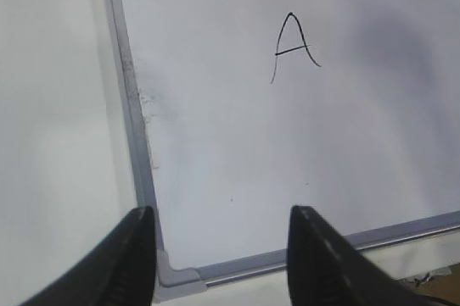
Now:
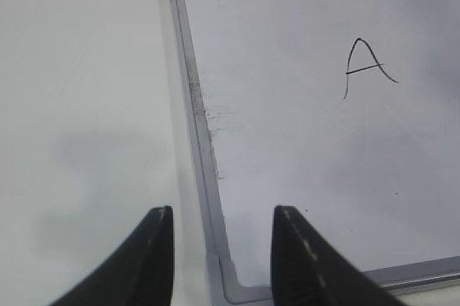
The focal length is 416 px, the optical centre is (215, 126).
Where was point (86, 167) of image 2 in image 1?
[19, 156]
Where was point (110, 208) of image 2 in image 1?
[49, 200]
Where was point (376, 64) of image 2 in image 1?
[303, 45]
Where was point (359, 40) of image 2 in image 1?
[290, 15]
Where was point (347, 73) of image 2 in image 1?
[276, 54]
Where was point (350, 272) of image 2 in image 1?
on the gripper
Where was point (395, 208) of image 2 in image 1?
[304, 194]
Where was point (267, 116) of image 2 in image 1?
[200, 101]
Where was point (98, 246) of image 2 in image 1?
[41, 238]
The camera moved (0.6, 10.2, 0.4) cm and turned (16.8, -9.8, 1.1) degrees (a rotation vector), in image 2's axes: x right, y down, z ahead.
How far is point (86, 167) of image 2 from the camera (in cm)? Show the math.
Match in image 1: (19, 156)
Lens distortion: small
Without the rotation = (19, 156) rotated by (-16.8, 9.8, -1.1) degrees = (93, 282)
Shift in y = 282 − 167 = 115 px
Pixels from centre = 282 − 126 = 156 px
Depth = (focal length × move down − pixels from centre × move ahead) ÷ shift = (416 × 10.2 − 156 × 0.4) ÷ 115 = (4243.2 − 62.4) ÷ 115 = 4180.8 ÷ 115 = 36.4 cm
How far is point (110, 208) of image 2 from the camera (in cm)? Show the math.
Match in image 1: (49, 200)
Lens distortion: small
Without the rotation = (49, 200) rotated by (-16.8, 9.8, -1.1) degrees = (118, 332)
Shift in y = 332 − 208 = 124 px
Pixels from centre = 332 − 126 = 206 px
Depth = (focal length × move down − pixels from centre × move ahead) ÷ shift = (416 × 10.2 − 206 × 0.4) ÷ 124 = (4243.2 − 82.4) ÷ 124 = 4160.8 ÷ 124 = 33.6 cm
